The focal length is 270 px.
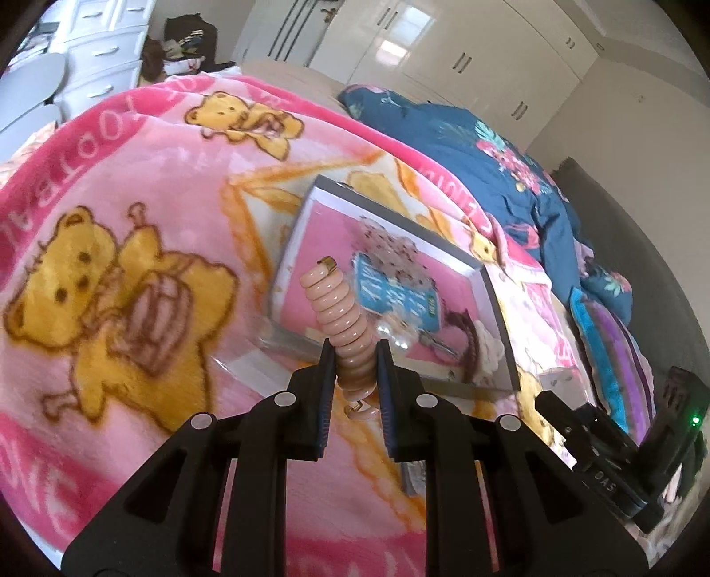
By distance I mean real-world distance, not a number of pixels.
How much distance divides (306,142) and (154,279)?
39.1cm

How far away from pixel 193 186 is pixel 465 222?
532 mm

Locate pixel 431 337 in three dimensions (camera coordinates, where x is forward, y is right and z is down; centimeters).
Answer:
(29.4, 8.5, 6.0)

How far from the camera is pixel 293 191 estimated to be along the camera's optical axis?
0.343 metres

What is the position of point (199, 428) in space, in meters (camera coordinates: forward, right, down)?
(0.057, -0.042, 0.039)

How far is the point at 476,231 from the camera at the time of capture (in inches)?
23.04

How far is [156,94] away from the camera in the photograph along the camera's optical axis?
0.248m

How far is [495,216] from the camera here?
623 mm

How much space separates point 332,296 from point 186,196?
23.8cm

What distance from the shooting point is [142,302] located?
16.4 cm

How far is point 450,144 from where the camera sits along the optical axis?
59.0 centimetres

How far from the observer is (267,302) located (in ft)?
0.616

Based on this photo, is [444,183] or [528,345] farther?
[444,183]

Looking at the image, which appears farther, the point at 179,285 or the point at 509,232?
the point at 509,232

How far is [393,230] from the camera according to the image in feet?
1.264

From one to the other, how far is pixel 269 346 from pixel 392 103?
0.791 m

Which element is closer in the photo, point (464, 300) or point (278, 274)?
point (278, 274)
